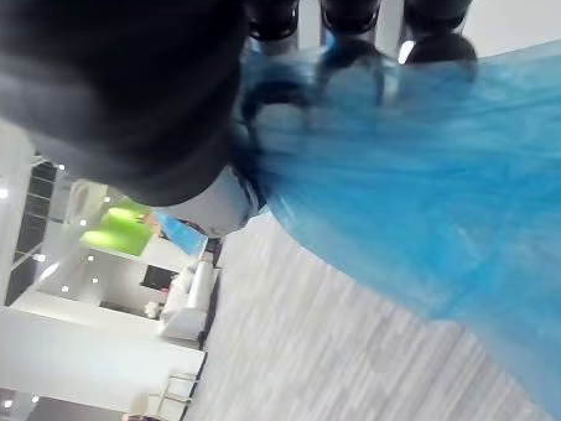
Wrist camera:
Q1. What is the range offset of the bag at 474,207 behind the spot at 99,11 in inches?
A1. 2.4

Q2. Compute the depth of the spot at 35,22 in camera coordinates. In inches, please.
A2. 1.7

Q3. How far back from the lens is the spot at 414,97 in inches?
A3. 3.8

